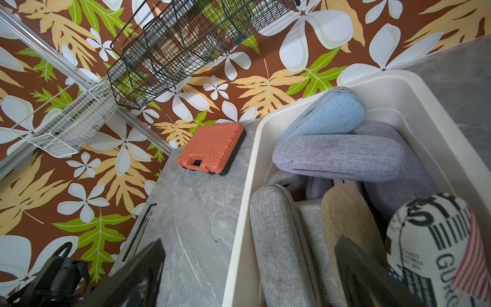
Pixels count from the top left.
**Question:** Teleop check — nudging the hand 0.066 m forward, would it still be short of the tub near 246,185? Answer yes or no.
**Answer:** yes

**Question:** Sighting down the gripper, is the tub near 246,185 within 0.05 m of that line? Answer yes or no.
**Answer:** no

